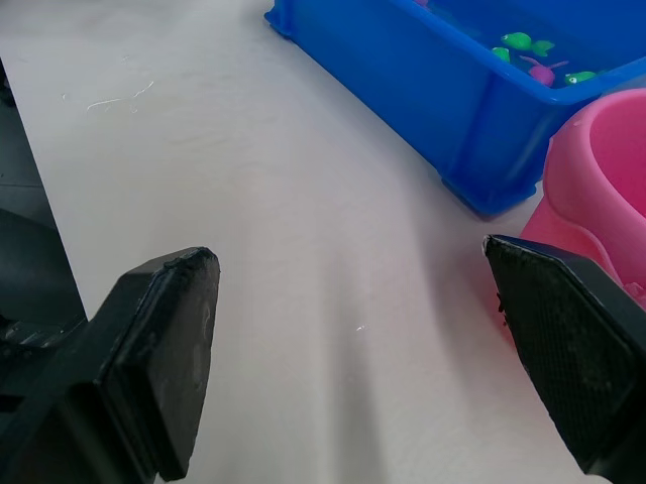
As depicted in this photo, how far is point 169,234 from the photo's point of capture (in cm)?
21.8

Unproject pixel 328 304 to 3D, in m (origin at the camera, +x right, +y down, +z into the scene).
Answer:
(0.002, 0.032, 0.198)

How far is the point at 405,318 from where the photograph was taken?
0.195m

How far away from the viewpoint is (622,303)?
62mm

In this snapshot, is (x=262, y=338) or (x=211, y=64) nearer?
(x=262, y=338)

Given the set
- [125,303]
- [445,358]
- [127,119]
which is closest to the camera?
[125,303]

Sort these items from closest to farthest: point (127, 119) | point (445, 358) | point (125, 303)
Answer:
point (125, 303) < point (445, 358) < point (127, 119)

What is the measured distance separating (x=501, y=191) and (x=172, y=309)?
0.202m

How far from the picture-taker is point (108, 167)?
24.6 cm

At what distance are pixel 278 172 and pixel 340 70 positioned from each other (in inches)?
4.28

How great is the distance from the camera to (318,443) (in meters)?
0.158

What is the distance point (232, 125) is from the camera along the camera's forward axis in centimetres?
27.8

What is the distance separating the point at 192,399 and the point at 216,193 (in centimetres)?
18.1

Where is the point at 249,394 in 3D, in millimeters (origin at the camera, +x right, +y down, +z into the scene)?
(-32, 66, 168)

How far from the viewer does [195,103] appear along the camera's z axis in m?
0.291

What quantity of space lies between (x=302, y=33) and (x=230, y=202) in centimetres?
17.7

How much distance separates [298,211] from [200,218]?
0.056m

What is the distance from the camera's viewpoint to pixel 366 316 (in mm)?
195

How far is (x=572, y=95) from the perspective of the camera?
0.169 meters

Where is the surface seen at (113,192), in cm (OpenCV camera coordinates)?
(-12.5, -2.8, 23.4)

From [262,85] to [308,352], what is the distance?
22.0 centimetres

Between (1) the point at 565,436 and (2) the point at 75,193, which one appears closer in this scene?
(1) the point at 565,436

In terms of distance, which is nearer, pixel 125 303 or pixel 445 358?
pixel 125 303
